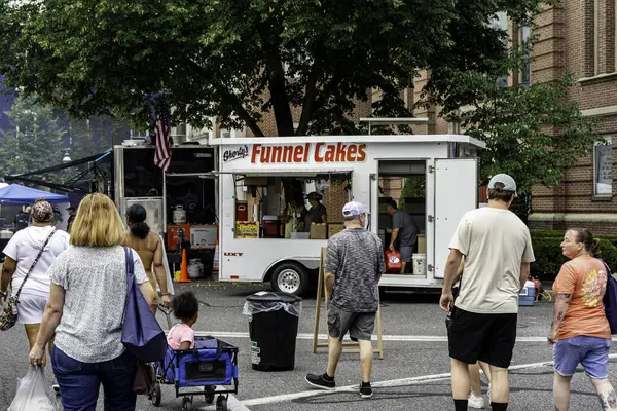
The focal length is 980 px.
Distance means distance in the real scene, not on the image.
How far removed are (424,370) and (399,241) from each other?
723 centimetres

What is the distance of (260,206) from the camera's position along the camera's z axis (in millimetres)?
18875

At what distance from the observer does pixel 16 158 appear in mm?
77812

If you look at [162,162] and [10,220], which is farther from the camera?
[10,220]

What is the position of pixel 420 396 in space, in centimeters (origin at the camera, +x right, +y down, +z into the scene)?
(101, 173, 888)

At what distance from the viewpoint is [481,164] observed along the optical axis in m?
20.5

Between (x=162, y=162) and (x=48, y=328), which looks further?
(x=162, y=162)

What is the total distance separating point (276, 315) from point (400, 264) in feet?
23.9

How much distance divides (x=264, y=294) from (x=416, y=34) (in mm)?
10611

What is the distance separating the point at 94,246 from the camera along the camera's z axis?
5328 millimetres

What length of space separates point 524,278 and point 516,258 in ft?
0.79

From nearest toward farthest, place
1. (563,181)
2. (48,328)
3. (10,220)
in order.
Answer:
(48,328) < (563,181) < (10,220)

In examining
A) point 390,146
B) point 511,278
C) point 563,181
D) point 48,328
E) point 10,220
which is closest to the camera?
point 48,328

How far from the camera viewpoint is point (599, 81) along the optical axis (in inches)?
982

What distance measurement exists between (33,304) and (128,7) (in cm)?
1252

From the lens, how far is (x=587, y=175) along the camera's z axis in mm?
25719

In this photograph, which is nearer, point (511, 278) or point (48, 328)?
point (48, 328)

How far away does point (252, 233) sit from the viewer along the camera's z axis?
1780 cm

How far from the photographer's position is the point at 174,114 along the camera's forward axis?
2575 centimetres

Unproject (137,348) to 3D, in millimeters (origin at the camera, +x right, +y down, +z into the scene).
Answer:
(-907, 760, 5191)

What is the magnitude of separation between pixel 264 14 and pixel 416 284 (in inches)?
241

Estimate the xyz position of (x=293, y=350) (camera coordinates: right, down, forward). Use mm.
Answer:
(-156, 1525, 10273)

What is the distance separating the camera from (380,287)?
58.9ft
